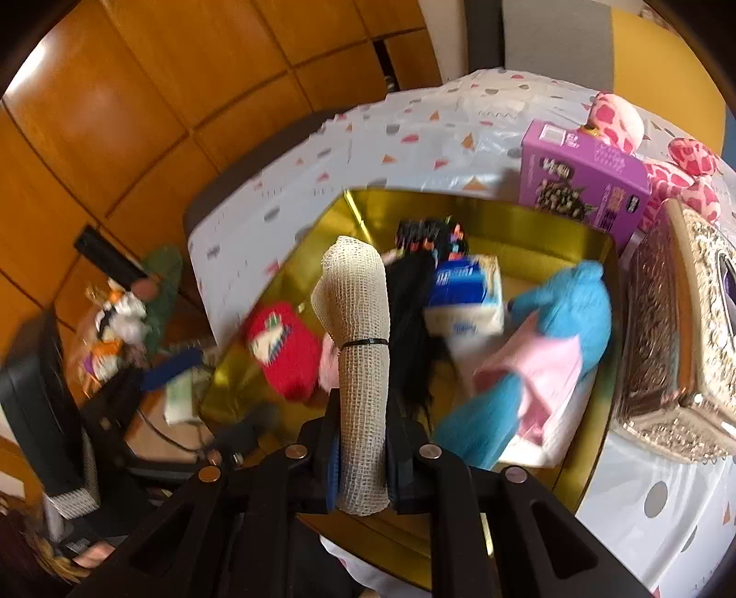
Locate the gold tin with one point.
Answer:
(593, 441)

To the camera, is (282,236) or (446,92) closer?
(282,236)

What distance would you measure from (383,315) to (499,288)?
0.358 ft

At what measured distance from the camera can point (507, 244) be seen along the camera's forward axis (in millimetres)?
239

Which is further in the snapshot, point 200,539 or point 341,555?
point 341,555

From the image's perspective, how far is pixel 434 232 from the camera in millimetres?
201

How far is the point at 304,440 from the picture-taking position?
3.44 inches

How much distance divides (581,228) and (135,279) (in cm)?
75.9

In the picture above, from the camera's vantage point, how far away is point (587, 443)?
119 mm

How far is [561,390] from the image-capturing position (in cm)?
10.2

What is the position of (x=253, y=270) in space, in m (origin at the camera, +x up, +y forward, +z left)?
(0.067, 0.352, 0.143)

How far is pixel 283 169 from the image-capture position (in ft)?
1.646

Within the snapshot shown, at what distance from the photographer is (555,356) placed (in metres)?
0.108

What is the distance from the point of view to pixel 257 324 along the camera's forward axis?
23.7 cm

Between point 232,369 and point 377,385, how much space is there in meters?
0.186

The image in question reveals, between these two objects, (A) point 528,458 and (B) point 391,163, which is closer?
(A) point 528,458

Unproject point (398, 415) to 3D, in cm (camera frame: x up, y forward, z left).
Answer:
(-3.5, 10.1, -1.4)

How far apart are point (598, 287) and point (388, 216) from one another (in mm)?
227

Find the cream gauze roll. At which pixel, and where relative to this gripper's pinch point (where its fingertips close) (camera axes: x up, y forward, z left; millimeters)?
(361, 368), offset (20, -29, 1)
